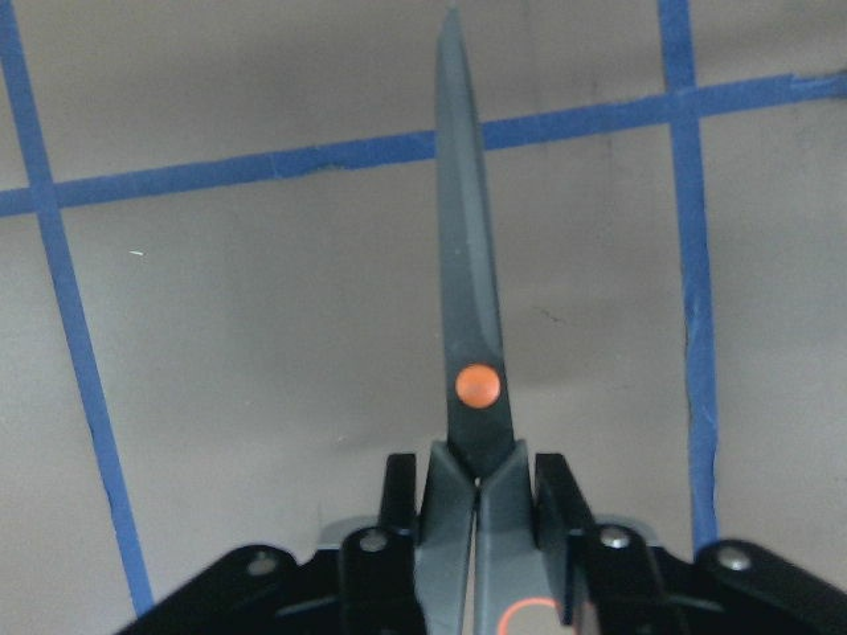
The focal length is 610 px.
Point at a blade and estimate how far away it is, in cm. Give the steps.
Position in the image: (481, 437)
Edge pixels: (439, 244), (491, 241)
Apparent span = sqrt((491 - 439)^2 + (244 - 241)^2) = 52 px
Physical span ≈ 1.2 cm
Distance from the camera = focal length * physical span / apparent span = 610 * 1.2 / 52 = 14.1 cm
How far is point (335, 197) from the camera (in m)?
0.234
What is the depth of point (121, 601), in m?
0.266
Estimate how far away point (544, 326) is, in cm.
23.4
